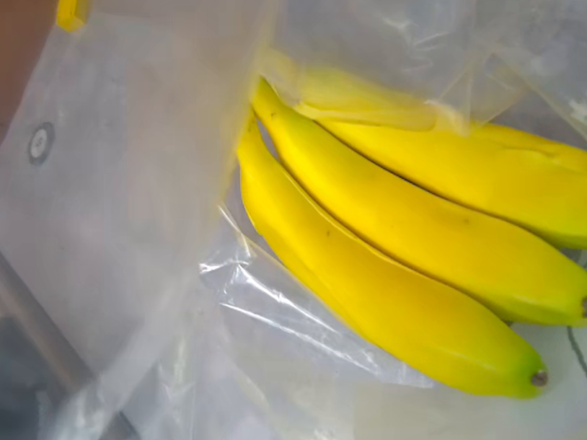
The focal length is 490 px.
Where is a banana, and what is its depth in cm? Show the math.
Location: (417, 317)
Edges: (240, 172), (515, 397)
Size in pixels = sqrt((515 - 240)^2 + (397 - 172)^2) = 355 px
Actual size ≈ 14.2 cm
Distance from the camera = focal length * actual size / size in pixels = 490 * 14.2 / 355 = 19.6 cm
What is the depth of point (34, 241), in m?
0.437
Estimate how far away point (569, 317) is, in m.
0.165
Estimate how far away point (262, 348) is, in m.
0.273
